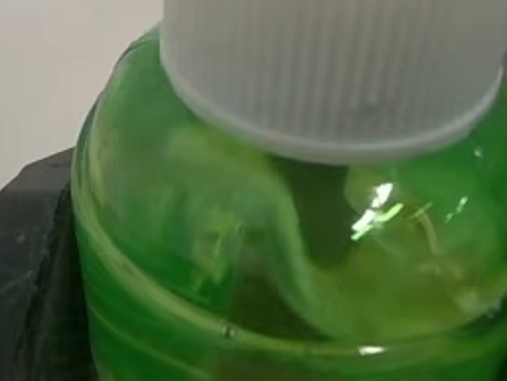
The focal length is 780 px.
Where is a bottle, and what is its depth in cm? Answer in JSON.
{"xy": [300, 265], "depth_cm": 6.0}
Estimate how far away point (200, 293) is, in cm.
6.2
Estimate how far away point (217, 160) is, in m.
0.061
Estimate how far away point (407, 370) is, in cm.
6.3
